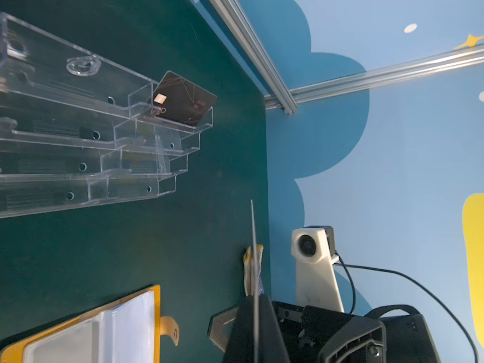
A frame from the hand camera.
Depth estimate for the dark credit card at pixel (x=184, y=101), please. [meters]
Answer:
0.257 m
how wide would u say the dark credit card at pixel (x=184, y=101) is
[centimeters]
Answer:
4.5 cm
